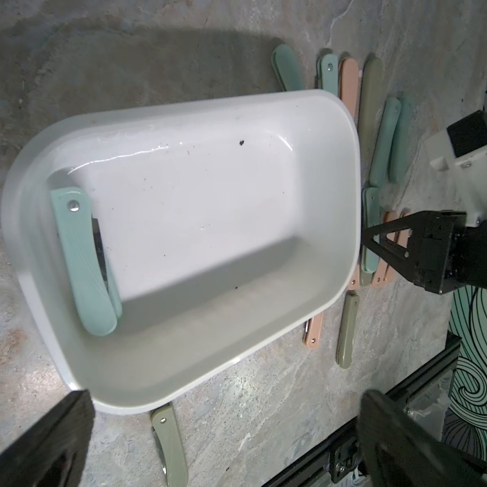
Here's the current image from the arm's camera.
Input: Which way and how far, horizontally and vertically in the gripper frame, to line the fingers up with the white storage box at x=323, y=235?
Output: Right: 3.8 inches; down: 0.8 inches
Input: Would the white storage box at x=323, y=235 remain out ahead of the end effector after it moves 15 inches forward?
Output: No
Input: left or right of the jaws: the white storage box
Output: Right
